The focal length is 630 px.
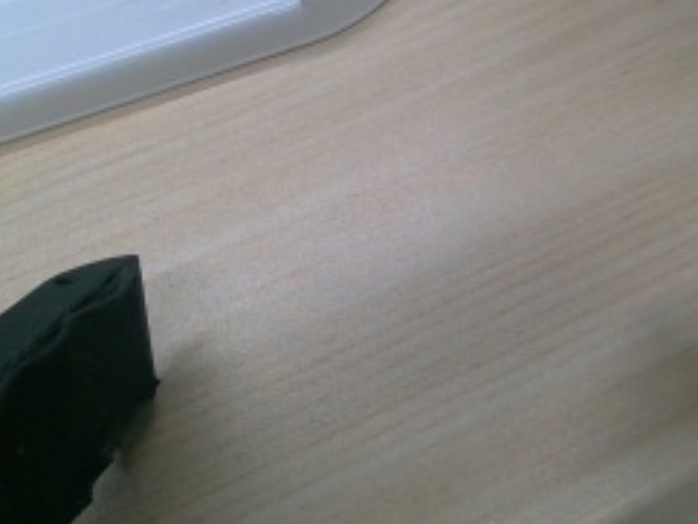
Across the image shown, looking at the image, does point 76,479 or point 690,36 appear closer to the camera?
point 76,479

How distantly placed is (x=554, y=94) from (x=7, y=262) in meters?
0.107

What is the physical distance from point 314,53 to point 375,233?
44mm

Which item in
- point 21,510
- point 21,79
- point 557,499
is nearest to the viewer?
point 21,510

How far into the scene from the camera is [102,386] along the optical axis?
0.258ft

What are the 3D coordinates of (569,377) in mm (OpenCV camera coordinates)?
(35, 19, 99)

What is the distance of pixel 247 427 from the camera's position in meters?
0.099

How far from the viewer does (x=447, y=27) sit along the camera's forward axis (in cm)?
13.1

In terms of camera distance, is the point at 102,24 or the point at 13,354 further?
the point at 102,24

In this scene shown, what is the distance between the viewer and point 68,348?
0.072 m

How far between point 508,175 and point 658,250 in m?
0.030

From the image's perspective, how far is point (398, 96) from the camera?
124 mm

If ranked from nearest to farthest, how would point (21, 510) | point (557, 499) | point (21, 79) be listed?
1. point (21, 510)
2. point (557, 499)
3. point (21, 79)

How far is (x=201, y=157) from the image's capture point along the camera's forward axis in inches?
4.76

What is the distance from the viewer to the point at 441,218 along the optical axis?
0.369 feet

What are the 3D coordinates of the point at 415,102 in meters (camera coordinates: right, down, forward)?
(0.013, -0.032, 0.123)

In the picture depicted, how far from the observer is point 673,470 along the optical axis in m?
0.092

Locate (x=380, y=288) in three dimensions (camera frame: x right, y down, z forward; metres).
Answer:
(0.006, 0.004, 0.107)

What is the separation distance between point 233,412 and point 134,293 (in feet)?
0.089

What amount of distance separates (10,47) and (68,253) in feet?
0.142

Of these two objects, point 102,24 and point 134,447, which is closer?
point 134,447

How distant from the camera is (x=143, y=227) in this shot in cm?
11.5
